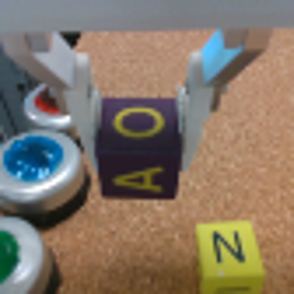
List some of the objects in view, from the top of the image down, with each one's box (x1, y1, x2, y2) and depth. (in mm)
red button: [35, 91, 60, 116]; 322 mm
blue button: [4, 136, 63, 182]; 262 mm
yellow letter cube: [196, 220, 266, 294]; 212 mm

